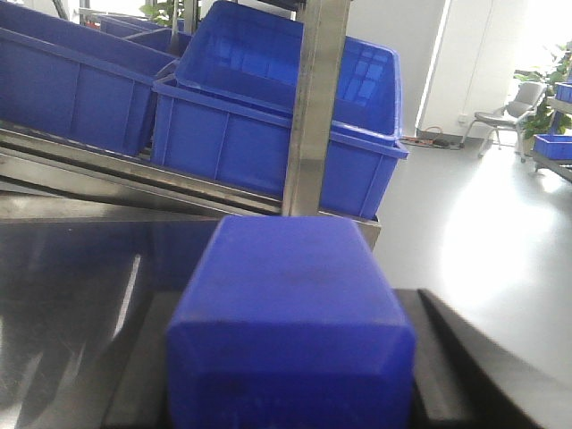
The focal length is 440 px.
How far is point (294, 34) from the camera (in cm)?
104.9
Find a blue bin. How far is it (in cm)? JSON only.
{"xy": [76, 82], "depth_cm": 83.2}
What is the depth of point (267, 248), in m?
0.099
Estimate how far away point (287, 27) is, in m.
1.043
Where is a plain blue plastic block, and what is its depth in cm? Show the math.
Location: (290, 335)
Edges: (171, 323), (409, 323)
Span in pixels = 409 − 171 = 238 px
Physical span ≈ 3.8 cm
Depth = focal length × physical span / span in pixels = 440 × 3.8 / 238 = 7.0 cm
